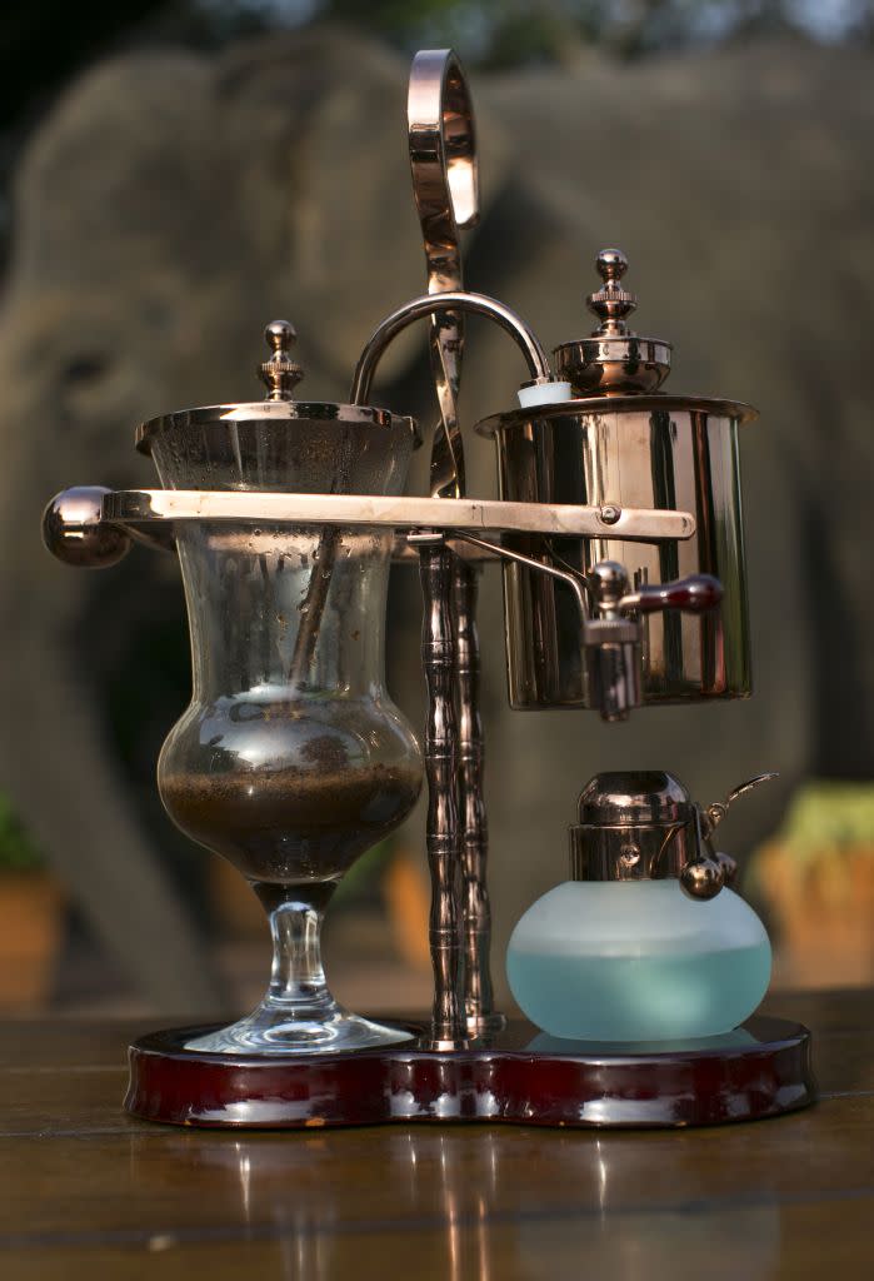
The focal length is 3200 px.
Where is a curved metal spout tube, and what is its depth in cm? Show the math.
Pixel: (437, 308)
Edges: (363, 352), (524, 323)
Size in pixels = √((524 − 363)² + (352 − 323)²) = 164 px
True size ≈ 6.2 cm
Distance from the camera = focal length × true size / size in pixels = 3200 × 6.2 / 164 = 121.0 cm
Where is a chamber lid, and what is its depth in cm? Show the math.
Pixel: (274, 400)
Edges: (139, 428), (415, 420)
Size in pixels = √((415 − 139)² + (428 − 420)²) = 276 px
True size ≈ 10.1 cm
Distance from the camera = focal length × true size / size in pixels = 3200 × 10.1 / 276 = 117.1 cm
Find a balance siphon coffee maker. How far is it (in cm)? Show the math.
Pixel: (359, 764)
Edges: (413, 65), (512, 1118)
Size in pixels = √((512 − 413)² + (1118 − 65)²) = 1058 px
True size ≈ 38.3 cm
Distance from the camera = focal length × true size / size in pixels = 3200 × 38.3 / 1058 = 115.8 cm
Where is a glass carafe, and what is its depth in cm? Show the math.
Pixel: (286, 691)
Edges: (281, 404), (296, 1050)
Size in pixels = √((296 − 281)² + (1050 − 404)²) = 646 px
True size ≈ 23.4 cm
Distance from the camera = focal length × true size / size in pixels = 3200 × 23.4 / 646 = 115.9 cm
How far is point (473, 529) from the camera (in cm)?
116.1
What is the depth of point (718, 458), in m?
1.18
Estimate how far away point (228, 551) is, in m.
1.16
